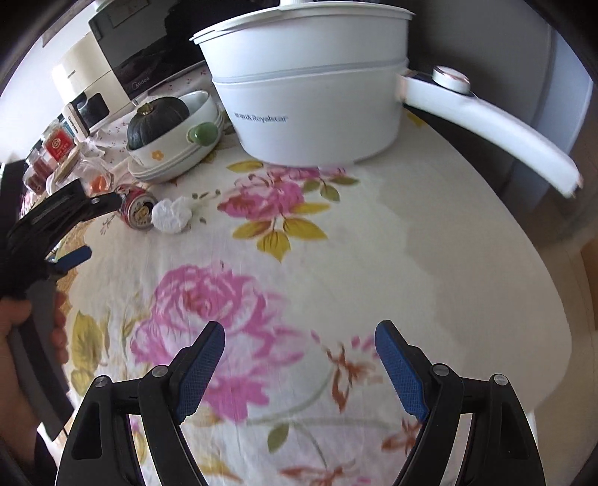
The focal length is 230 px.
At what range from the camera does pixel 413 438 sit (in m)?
0.111

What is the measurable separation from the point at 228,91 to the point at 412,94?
0.175 m

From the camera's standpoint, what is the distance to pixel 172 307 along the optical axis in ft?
0.629

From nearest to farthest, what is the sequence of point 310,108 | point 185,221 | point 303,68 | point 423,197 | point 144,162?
point 303,68, point 310,108, point 423,197, point 185,221, point 144,162

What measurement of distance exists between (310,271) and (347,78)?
0.163 metres

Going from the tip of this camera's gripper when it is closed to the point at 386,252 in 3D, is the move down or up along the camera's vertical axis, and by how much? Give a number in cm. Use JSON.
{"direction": "up", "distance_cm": 4.5}

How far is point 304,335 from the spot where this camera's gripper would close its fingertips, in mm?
37

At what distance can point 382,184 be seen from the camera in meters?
0.216

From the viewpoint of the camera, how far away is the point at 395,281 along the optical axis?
16.9 cm

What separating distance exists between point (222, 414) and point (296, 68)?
0.270m

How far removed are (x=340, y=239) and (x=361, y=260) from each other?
0.026 metres

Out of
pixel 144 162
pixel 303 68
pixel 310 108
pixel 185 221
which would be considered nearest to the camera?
pixel 303 68

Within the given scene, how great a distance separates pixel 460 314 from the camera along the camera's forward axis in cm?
14.5

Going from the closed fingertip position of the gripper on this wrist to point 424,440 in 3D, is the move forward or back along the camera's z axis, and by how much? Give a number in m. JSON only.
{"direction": "back", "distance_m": 0.089}

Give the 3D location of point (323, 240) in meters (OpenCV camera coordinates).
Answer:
(0.020, -0.020, 0.197)

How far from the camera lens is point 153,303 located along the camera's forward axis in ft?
0.652

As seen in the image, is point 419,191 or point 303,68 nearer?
point 303,68

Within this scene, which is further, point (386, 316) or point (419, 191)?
point (419, 191)

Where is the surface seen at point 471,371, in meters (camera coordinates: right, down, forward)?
(0.128, 0.081, 0.123)

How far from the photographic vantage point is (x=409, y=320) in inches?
6.03

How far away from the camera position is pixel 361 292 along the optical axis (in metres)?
0.170

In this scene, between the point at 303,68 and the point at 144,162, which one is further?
the point at 144,162

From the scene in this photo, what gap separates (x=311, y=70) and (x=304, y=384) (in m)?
0.233

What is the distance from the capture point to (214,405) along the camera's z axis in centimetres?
14.5

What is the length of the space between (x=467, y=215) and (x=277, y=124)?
0.668ft

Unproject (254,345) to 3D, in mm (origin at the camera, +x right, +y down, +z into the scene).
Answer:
(-35, 63, 165)

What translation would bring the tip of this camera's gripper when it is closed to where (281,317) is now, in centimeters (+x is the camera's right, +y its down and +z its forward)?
(-1.6, 0.5, 4.3)
